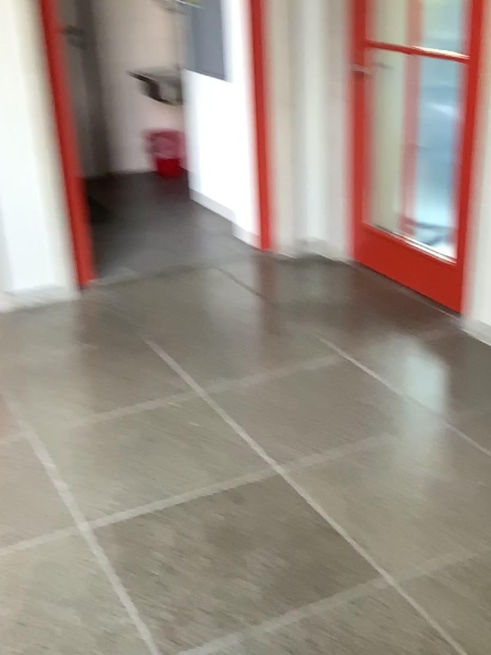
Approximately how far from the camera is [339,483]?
3.02m

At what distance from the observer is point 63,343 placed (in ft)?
13.8

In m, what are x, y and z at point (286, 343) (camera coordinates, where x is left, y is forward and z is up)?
(-0.18, 4.11, -0.07)

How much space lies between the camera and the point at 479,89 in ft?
12.9

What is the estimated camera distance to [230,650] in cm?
232

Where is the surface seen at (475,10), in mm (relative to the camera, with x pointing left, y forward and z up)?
(-939, 3895, 1287)

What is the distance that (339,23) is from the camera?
4778 millimetres

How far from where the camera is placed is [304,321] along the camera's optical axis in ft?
14.3

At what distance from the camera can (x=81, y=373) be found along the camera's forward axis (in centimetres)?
390

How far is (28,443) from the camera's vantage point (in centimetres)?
336

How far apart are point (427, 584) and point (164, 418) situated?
132 centimetres

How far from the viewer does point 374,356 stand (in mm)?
3939

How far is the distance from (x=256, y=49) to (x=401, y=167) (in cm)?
96

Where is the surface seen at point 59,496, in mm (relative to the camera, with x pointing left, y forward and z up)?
(603, 3031, -549)

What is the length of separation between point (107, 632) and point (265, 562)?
0.50m
